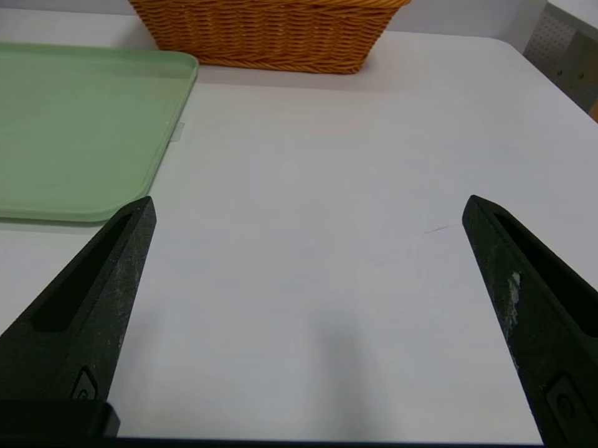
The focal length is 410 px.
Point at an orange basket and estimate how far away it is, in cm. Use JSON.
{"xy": [312, 36], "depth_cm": 41.1}
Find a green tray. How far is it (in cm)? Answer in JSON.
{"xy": [22, 129], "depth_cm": 33.5}
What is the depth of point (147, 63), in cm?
43.9
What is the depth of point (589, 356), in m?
0.067
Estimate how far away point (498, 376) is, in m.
0.198
